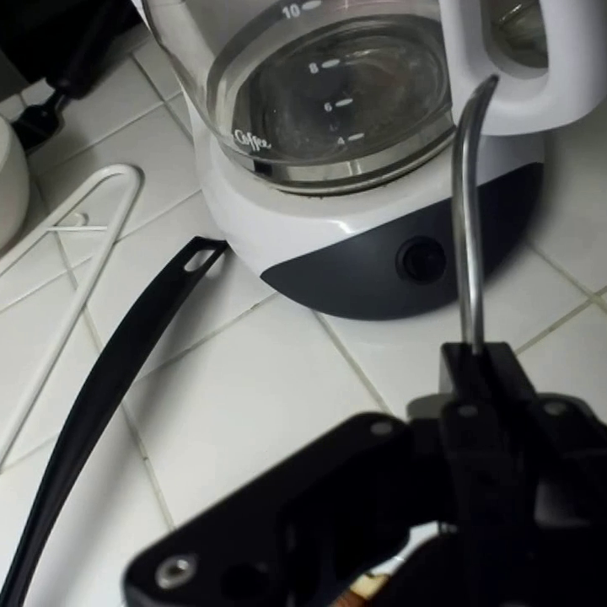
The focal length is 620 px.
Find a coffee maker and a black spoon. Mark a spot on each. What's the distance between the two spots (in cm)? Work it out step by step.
Coffee maker: pixel (379, 211), depth: about 29.0 cm
Black spoon: pixel (110, 379), depth: about 29.7 cm
Offset across the image: about 15.2 cm
Depth offset = 29.7 - 29.0 = 0.7 cm
Total distance = sqrt(offset across the image^2 + depth offset^2) = sqrt(15.2^2 + 0.7^2) = 15.2 cm
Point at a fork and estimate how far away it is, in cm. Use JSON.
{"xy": [469, 211], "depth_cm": 18.0}
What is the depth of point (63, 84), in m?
0.49
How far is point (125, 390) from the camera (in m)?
0.30
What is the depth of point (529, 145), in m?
0.31
